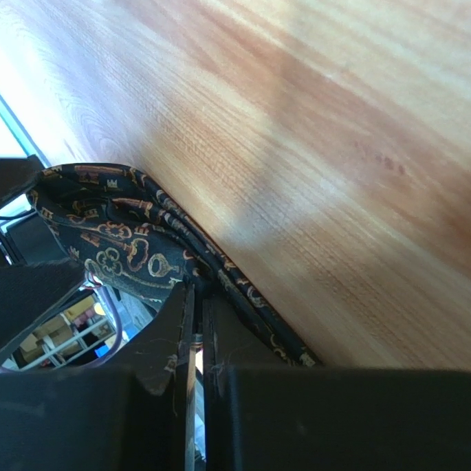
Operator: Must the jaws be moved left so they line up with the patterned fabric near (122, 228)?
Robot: Yes.
